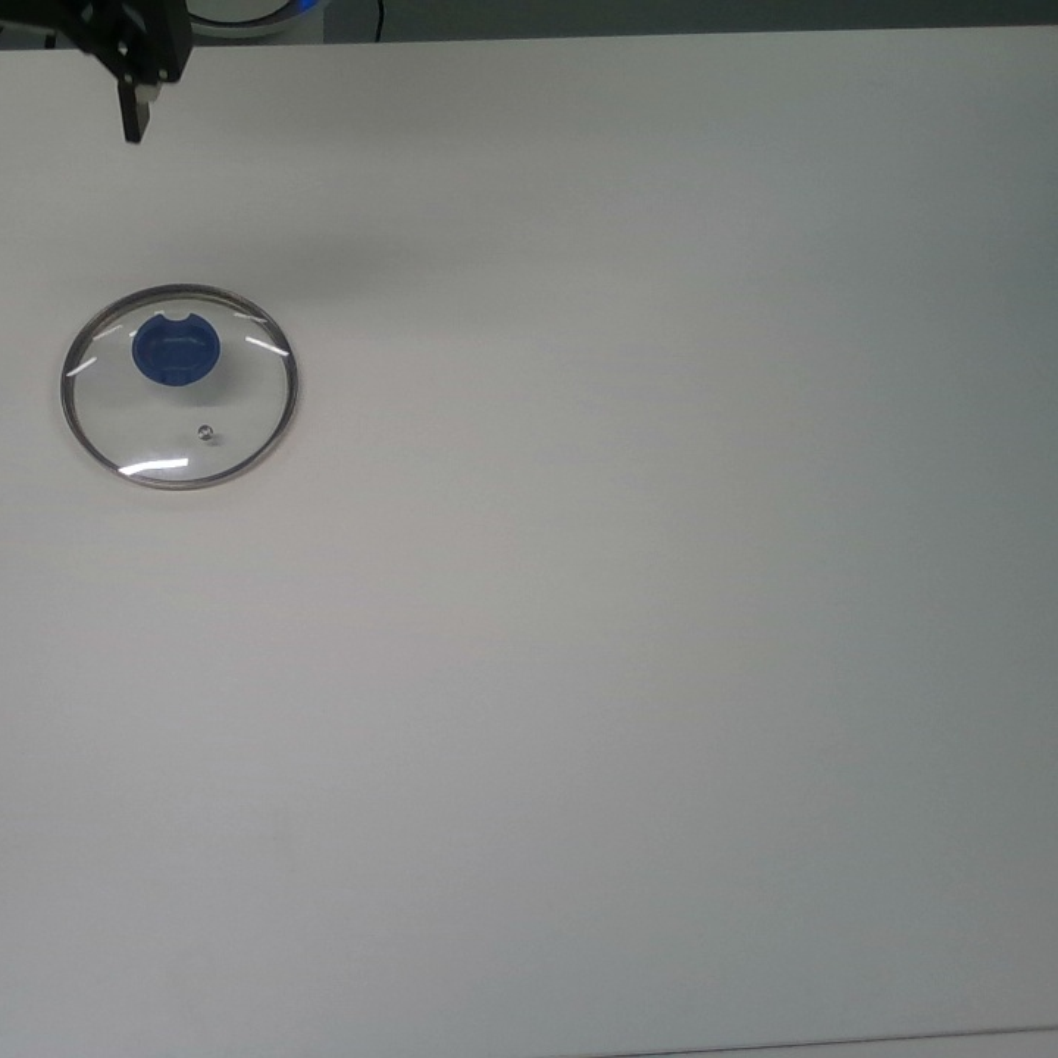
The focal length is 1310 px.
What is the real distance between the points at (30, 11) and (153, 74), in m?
0.062
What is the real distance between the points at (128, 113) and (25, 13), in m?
0.066
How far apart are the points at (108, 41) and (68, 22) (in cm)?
2.0
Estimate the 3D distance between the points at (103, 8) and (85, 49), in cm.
2.7
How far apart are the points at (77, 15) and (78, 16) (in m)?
0.001
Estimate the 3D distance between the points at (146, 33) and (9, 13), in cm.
6.6
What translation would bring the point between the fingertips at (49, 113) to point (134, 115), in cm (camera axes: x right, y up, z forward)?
4.7, -0.7, -2.1
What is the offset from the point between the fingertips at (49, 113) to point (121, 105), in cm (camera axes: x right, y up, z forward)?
4.2, -0.6, -3.1
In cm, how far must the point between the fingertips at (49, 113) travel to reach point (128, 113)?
5.3
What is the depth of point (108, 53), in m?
0.614
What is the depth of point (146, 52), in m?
0.624
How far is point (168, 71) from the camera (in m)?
0.615
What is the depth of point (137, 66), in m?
0.622
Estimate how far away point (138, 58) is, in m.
0.622
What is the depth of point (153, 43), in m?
0.603
